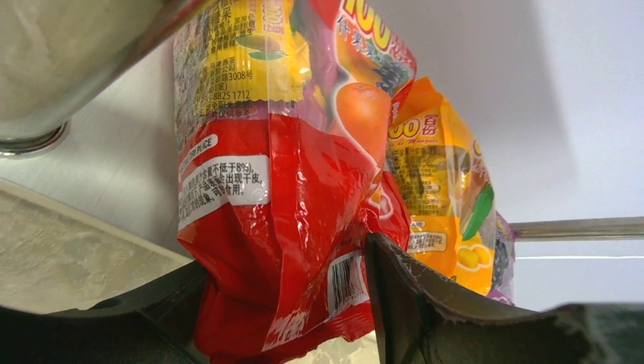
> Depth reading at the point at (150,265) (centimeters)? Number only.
18.8
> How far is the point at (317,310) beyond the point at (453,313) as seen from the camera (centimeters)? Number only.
4.1
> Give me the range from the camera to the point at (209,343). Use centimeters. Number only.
8.5
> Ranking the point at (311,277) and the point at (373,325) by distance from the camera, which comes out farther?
point at (373,325)
